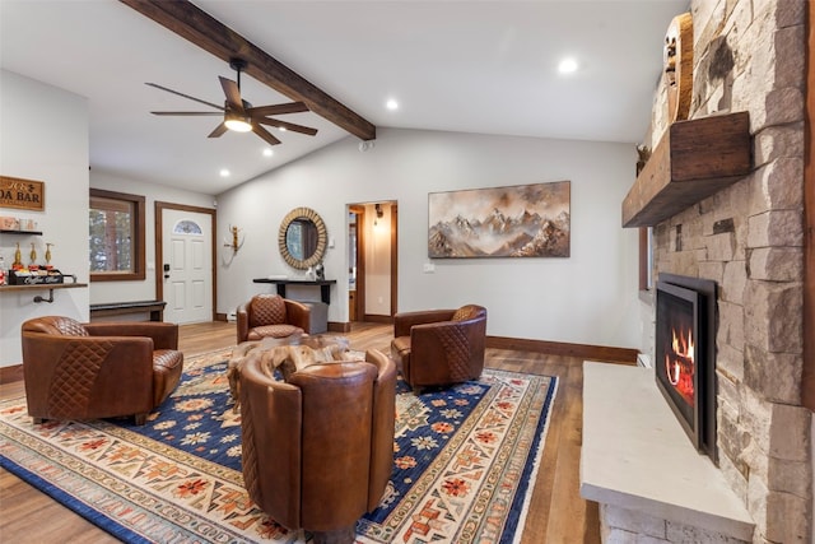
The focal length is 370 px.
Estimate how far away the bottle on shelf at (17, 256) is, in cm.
348.0
